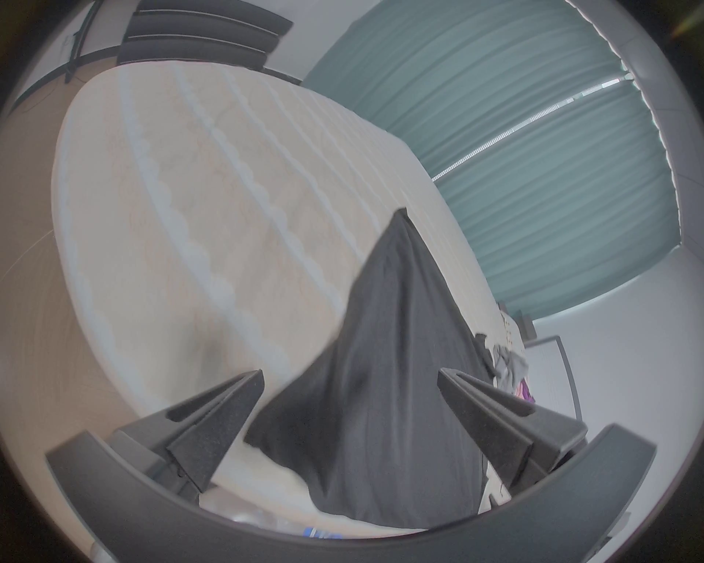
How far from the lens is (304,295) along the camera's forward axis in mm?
157

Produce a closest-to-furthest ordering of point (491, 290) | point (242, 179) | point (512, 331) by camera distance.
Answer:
point (242, 179) → point (512, 331) → point (491, 290)

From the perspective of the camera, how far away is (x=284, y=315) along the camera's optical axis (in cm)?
13.8

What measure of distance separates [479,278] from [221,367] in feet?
3.869

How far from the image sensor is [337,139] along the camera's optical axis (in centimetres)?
32.4

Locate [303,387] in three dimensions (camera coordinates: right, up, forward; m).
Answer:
(-0.035, -0.075, 0.123)

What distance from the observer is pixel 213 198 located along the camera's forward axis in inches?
4.79

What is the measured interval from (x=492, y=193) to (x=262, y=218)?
1.684m

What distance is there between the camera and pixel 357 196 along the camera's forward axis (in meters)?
0.280

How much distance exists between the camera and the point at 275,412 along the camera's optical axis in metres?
0.103

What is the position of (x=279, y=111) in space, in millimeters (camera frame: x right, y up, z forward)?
(-114, 267, 225)

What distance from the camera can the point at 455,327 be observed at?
1.203ft

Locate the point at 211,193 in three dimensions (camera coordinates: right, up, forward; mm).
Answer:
(-110, 69, 121)

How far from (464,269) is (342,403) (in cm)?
71.2

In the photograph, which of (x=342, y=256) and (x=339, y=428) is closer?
(x=339, y=428)

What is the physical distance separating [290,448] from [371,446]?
0.077 metres

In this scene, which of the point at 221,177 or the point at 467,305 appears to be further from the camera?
the point at 467,305

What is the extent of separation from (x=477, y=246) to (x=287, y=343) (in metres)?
1.773

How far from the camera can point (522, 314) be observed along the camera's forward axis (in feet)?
5.140

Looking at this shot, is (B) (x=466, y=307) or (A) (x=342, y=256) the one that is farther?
(B) (x=466, y=307)

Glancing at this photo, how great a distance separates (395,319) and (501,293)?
6.383 feet

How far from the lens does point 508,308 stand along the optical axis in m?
1.610

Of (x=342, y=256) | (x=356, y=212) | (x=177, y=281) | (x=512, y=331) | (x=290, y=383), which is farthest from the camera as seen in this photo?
(x=512, y=331)
